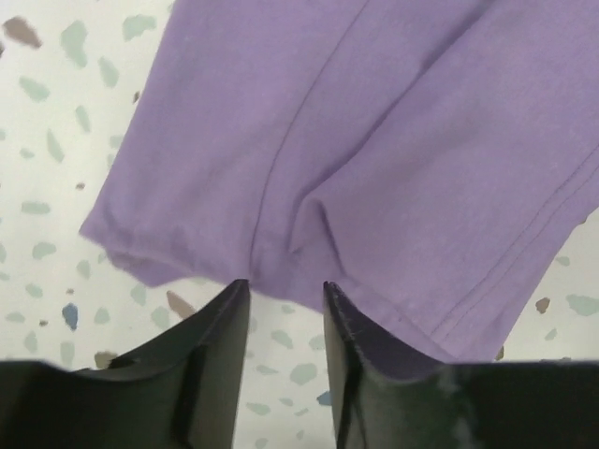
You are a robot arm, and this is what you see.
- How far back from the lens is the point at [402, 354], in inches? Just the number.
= 3.0
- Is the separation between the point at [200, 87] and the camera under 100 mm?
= no
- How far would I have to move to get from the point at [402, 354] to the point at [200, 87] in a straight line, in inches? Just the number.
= 6.8
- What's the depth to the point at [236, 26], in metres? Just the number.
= 0.184
